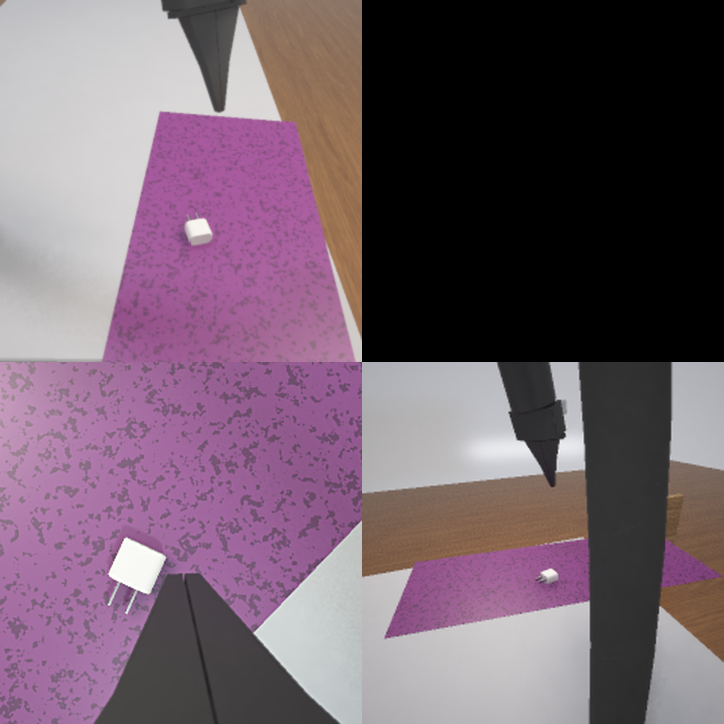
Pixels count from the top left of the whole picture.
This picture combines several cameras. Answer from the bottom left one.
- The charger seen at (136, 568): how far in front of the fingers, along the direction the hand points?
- Approx. 17.2 cm
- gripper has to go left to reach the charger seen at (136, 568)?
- Yes
